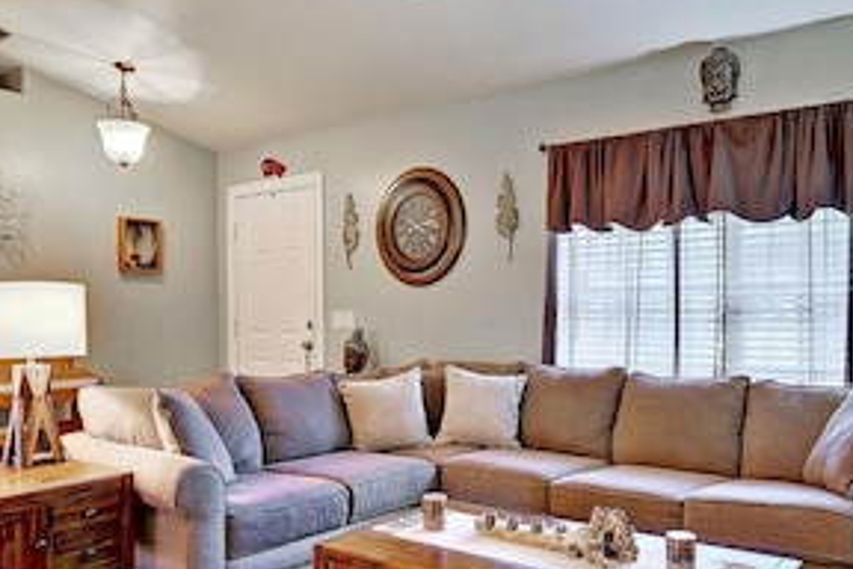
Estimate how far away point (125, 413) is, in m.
3.210
